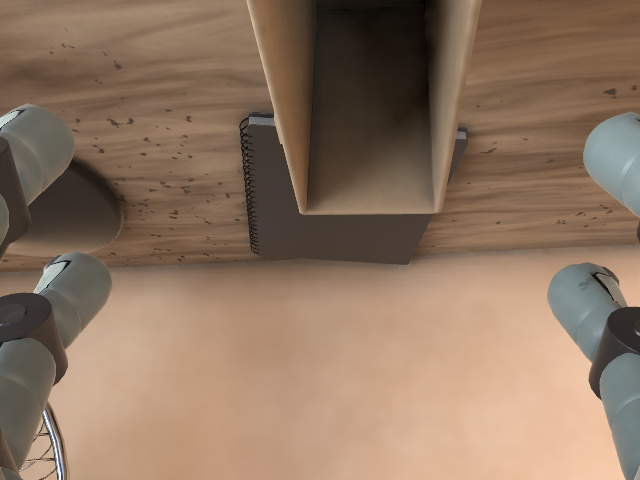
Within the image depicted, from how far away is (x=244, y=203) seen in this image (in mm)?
515

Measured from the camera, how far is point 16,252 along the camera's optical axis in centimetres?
57.2

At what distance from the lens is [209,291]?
62.4 cm

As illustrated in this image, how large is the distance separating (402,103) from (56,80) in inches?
9.06

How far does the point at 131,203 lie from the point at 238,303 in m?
0.15

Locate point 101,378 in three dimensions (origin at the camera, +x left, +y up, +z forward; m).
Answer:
(0.220, -0.139, 0.604)

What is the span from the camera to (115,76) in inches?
14.75

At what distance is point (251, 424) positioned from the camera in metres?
0.56

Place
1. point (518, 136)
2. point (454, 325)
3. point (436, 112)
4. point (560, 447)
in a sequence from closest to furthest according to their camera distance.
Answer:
point (436, 112) → point (518, 136) → point (560, 447) → point (454, 325)

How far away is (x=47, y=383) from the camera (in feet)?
0.39

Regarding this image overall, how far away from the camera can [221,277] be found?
62.9 centimetres

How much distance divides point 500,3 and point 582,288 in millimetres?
226

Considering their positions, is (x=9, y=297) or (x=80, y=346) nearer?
(x=9, y=297)

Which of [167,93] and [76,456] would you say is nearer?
[167,93]

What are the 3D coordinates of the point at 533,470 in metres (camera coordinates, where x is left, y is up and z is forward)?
(-0.176, -0.190, 0.494)

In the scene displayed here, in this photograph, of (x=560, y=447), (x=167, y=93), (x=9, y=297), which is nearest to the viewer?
(x=9, y=297)

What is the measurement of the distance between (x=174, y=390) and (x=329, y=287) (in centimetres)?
18.1

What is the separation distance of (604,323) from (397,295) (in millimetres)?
459

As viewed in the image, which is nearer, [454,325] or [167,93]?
[167,93]

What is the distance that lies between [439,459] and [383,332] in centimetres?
12.2

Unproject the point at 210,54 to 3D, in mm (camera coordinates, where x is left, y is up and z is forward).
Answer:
(65, 109, 354)

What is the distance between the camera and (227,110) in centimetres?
40.1

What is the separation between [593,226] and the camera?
1.732 ft
